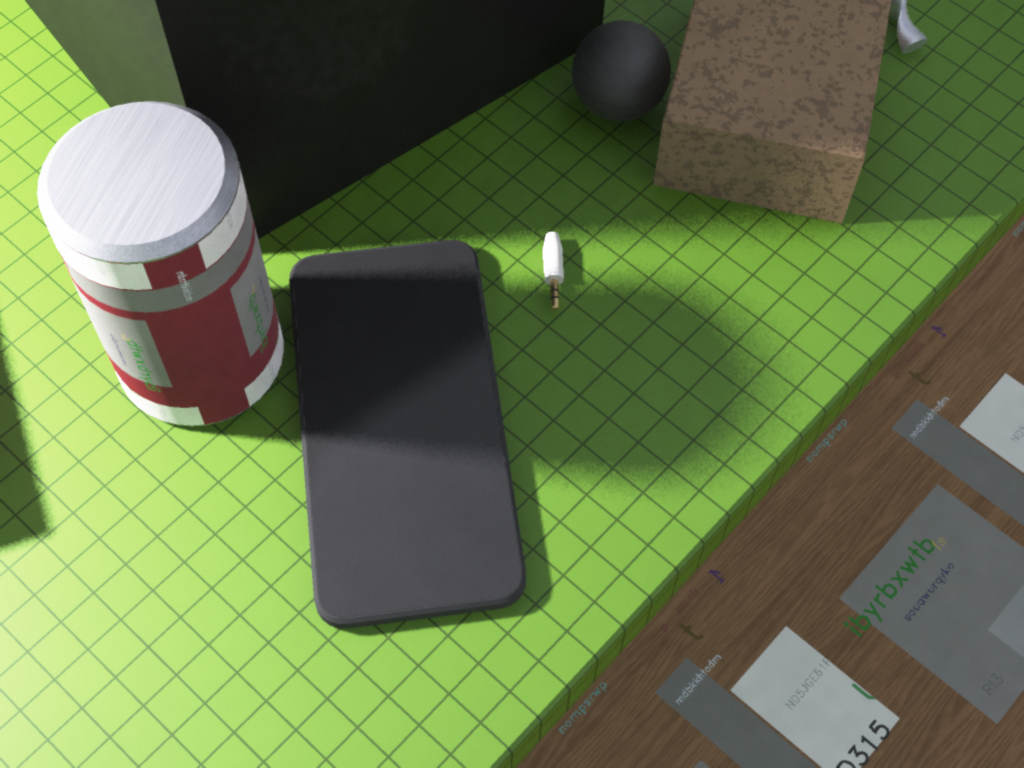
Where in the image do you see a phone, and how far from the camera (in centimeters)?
(402,437), 56.0 centimeters

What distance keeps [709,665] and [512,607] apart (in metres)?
0.759

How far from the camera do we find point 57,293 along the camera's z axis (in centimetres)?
60.1

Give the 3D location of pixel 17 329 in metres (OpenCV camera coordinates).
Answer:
(-0.200, -0.022, 0.592)

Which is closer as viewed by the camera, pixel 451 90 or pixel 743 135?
pixel 743 135

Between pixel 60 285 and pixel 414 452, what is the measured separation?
0.169m

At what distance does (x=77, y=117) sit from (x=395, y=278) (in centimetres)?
17.0

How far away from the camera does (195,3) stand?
49.2 cm

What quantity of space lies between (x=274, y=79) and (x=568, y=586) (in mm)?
218

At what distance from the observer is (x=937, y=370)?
4.600ft

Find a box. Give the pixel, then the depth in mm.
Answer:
(774,102), 594 mm

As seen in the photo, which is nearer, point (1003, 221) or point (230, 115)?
point (230, 115)

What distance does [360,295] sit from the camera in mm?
591

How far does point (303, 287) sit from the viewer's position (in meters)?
0.593

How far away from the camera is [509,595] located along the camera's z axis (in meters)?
0.530

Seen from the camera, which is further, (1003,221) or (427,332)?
(1003,221)

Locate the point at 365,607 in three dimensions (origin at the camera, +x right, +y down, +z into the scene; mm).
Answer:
(-53, 81, 527)

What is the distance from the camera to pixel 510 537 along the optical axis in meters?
0.541

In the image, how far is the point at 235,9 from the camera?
0.506m
